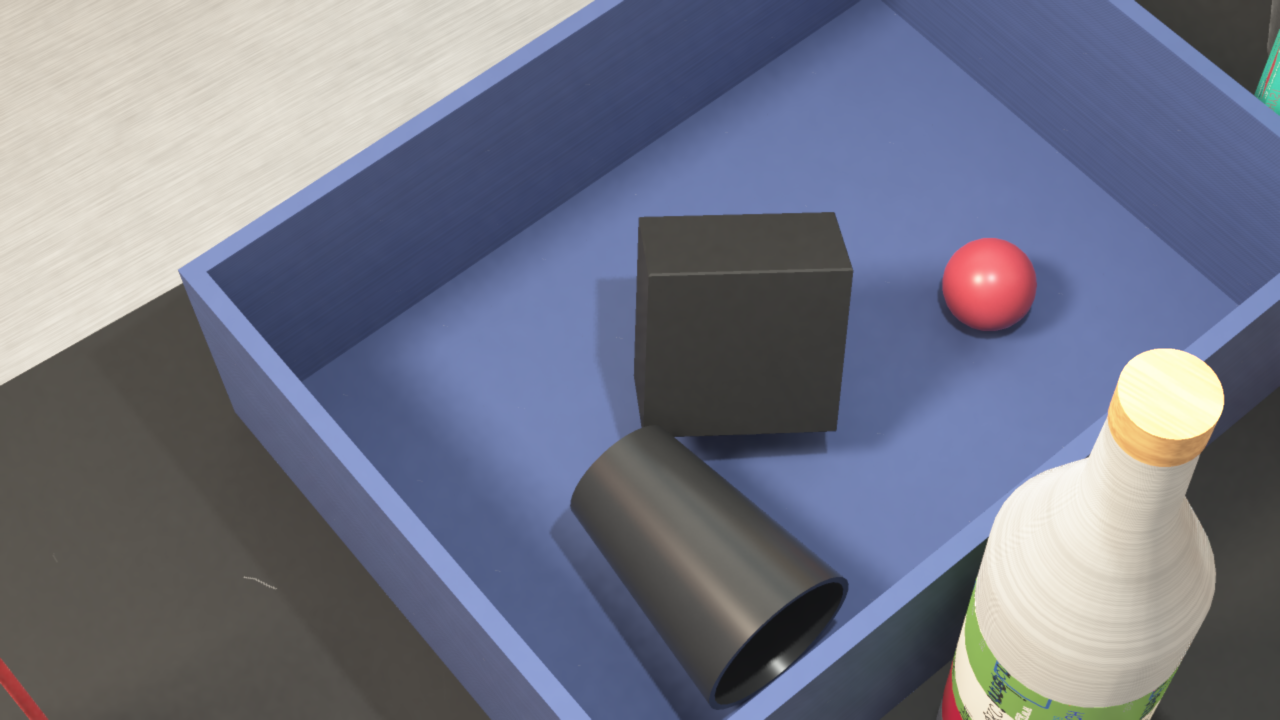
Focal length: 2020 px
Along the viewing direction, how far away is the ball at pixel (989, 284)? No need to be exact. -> Maybe 91 cm.
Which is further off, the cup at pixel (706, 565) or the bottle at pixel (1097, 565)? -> The cup is further.
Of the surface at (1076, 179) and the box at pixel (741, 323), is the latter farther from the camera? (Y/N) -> N
